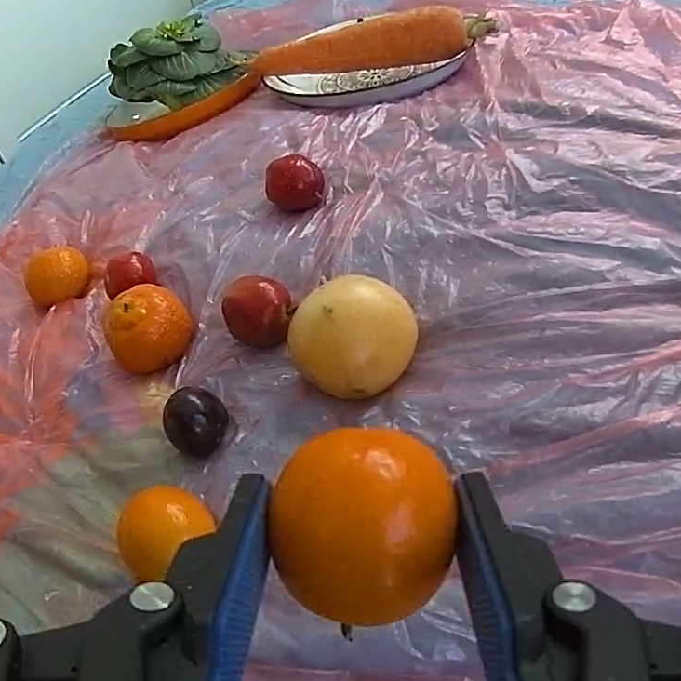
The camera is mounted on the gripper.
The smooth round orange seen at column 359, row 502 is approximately 3.6 cm in width.
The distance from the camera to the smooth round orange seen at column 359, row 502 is 9.8 cm.
